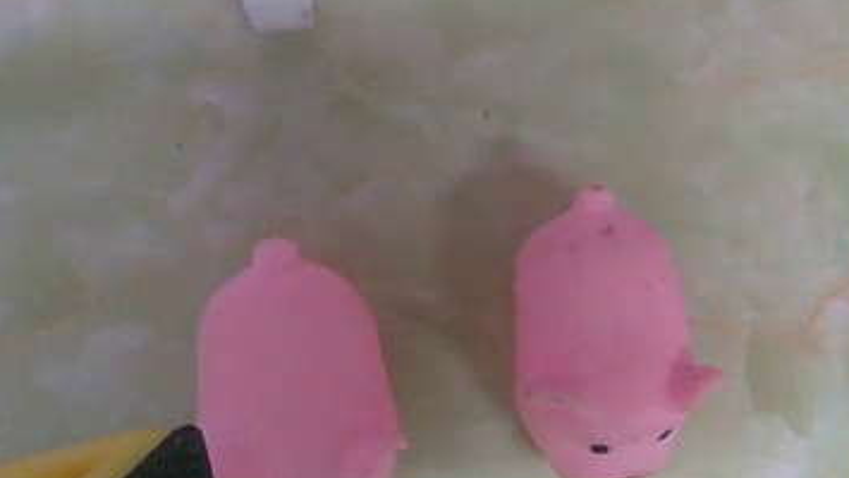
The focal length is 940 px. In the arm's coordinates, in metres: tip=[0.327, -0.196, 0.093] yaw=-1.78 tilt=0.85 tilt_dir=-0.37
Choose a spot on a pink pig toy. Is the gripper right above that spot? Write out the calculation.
Pink pig toy: pixel (295, 400)
Spot straight below the gripper: (462, 425)
Gap right in the picture ~ -0.027 m
Gap up in the picture ~ 0.002 m
Picture right, in the arm's axes = (cos(yaw), sin(yaw)) = (cos(-1.78), sin(-1.78)) = (-0.208, -0.978)
Picture up, in the arm's axes = (-sin(yaw), cos(yaw)) = (0.978, -0.208)
Move = gap right * picture right + gap up * picture up = -0.027 * (-0.208, -0.978) + 0.002 * (0.978, -0.208) = (0.008, 0.026) m
Target = tip + move = (0.327, -0.196) + (0.008, 0.026) = (0.335, -0.170) m
Length of the move = sqrt(0.008**2 + 0.026**2) = 0.027 m
Lined up (within 0.02 m)? 0.027 >= 0.02, so no
